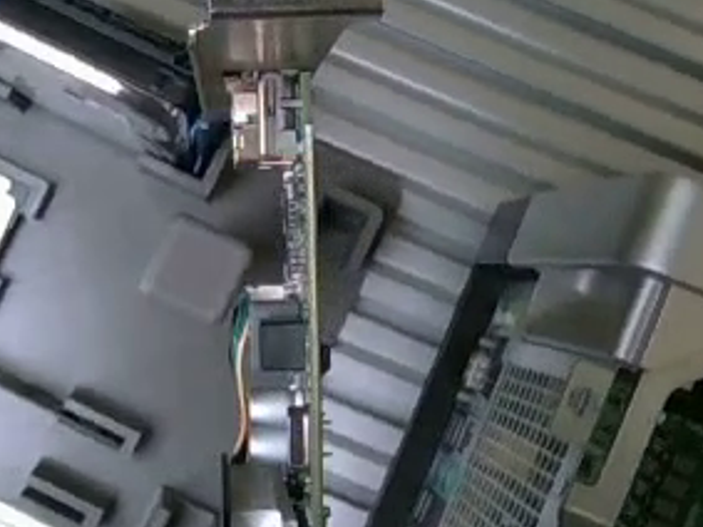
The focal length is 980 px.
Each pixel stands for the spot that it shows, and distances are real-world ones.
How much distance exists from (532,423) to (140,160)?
0.18 m

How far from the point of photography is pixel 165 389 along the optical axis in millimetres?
434

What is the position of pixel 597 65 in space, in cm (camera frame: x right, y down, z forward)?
(11.2, -9.2, 47.3)

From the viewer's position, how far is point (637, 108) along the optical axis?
0.47 metres

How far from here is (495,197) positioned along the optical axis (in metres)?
0.46

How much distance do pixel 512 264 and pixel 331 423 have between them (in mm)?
113

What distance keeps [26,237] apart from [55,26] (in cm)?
16.4

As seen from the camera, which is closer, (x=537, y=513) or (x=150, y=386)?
(x=537, y=513)

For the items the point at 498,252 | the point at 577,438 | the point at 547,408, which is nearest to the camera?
the point at 577,438

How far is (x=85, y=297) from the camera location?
429 millimetres

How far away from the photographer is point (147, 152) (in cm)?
39.8

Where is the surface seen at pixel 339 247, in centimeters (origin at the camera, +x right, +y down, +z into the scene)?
(-0.6, -0.7, 43.6)

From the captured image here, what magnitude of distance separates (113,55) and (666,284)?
6.90 inches

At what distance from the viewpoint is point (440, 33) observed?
0.46 metres

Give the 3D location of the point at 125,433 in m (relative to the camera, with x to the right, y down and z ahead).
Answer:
(-0.096, 0.072, 0.408)

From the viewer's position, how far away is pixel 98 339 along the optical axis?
430 millimetres

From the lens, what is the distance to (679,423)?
1.488 ft

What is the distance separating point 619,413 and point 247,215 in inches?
7.64

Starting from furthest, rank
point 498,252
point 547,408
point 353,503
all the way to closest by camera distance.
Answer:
point 353,503
point 498,252
point 547,408

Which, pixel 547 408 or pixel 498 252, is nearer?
pixel 547 408

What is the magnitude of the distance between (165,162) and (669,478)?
25.4 centimetres

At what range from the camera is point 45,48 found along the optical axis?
11.19 inches
